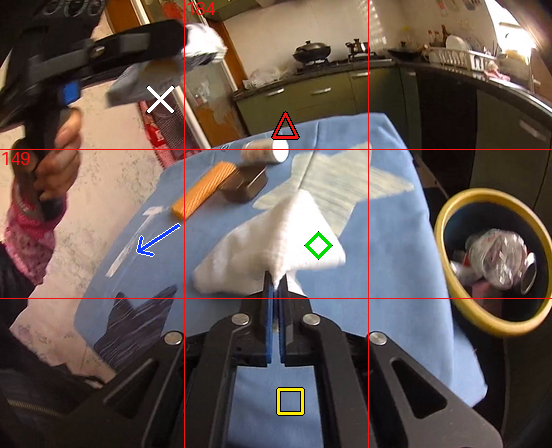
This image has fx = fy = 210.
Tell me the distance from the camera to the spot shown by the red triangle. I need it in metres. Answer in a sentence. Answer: Looking through the camera, the spot shown by the red triangle is about 1.500 m away.
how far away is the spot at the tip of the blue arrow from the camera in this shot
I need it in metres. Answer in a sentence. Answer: The spot at the tip of the blue arrow sits 0.341 m from the camera.
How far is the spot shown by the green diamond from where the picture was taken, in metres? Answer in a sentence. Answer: The camera is separated from the spot shown by the green diamond by 0.146 m.
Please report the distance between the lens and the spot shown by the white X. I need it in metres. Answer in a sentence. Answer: From where the picture was taken, the spot shown by the white X is about 0.904 m away.
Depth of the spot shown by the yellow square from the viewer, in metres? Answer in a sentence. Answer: The depth at the spot shown by the yellow square is 0.112 m.
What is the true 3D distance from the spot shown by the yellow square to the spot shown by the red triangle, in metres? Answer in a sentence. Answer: The actual distance between the spot shown by the yellow square and the spot shown by the red triangle is close to 1.656 m.
